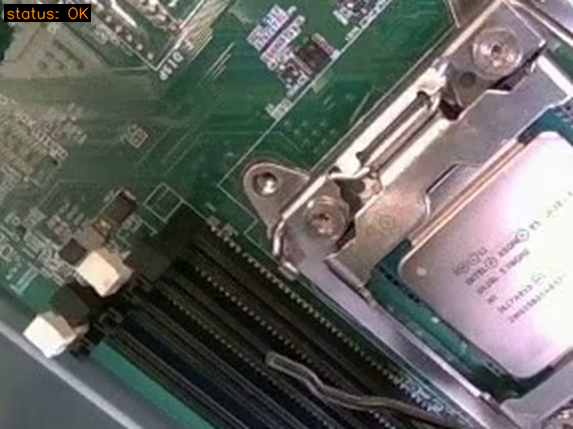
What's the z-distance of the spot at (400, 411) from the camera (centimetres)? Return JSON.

{"result_cm": 17.5}

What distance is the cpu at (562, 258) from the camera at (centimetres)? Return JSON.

{"result_cm": 14.7}

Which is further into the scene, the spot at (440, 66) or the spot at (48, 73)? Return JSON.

{"result": "spot at (48, 73)"}

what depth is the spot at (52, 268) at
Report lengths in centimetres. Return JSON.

{"result_cm": 18.1}

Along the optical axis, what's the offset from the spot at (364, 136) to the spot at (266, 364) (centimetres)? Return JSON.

{"result_cm": 2.7}

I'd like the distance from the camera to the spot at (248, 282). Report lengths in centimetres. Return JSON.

{"result_cm": 16.9}

